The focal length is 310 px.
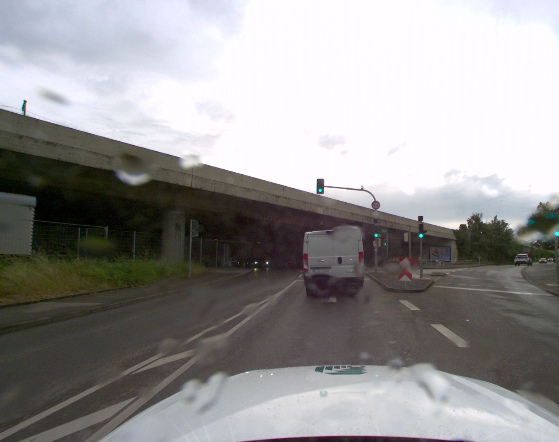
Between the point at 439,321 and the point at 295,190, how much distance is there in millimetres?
22364

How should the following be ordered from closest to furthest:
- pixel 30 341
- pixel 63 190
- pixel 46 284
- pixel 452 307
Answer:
pixel 30 341 < pixel 452 307 < pixel 46 284 < pixel 63 190

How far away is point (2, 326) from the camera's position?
23.5 feet

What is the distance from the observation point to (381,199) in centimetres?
2022

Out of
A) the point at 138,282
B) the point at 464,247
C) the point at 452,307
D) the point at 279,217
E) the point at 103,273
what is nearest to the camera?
the point at 452,307

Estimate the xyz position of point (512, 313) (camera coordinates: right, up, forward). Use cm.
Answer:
(567, -219, 650)

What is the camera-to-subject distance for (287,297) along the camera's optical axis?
10.0m

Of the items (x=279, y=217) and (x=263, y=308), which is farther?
(x=279, y=217)

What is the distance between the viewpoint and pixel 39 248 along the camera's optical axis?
1281 centimetres

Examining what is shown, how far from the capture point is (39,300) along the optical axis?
32.6 ft

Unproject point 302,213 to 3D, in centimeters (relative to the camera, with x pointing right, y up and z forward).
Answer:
(240, 68, 3016)

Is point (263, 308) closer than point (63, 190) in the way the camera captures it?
Yes

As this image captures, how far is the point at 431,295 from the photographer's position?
395 inches

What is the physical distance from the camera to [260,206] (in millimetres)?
27525

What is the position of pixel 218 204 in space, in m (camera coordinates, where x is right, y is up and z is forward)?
(-4.53, 1.25, 26.01)

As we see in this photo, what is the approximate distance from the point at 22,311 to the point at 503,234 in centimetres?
7954

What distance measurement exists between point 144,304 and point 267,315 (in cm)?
456

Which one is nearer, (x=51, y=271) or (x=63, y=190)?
(x=51, y=271)

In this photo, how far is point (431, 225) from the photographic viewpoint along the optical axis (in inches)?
1765

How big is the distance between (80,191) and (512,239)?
79400 millimetres

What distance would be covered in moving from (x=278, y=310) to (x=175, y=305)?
11.0ft

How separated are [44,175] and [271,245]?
42.6m

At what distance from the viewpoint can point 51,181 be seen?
20.0 meters
